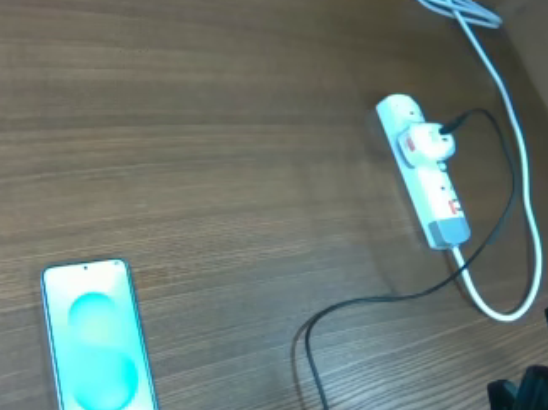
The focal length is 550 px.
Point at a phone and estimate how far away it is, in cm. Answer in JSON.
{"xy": [108, 405], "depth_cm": 41.0}
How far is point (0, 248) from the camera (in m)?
0.424
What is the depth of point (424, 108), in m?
0.768
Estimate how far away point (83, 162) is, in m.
0.487
